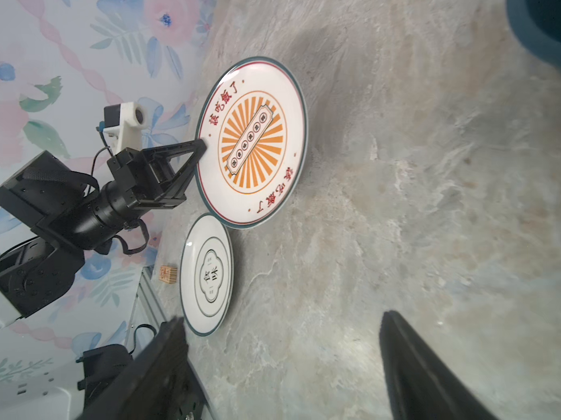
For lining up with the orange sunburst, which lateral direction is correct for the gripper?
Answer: left
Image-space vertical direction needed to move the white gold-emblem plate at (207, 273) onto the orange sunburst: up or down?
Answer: up
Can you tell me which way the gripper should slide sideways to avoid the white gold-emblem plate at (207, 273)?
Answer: right
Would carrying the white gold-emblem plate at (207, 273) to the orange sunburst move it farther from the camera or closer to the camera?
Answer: closer
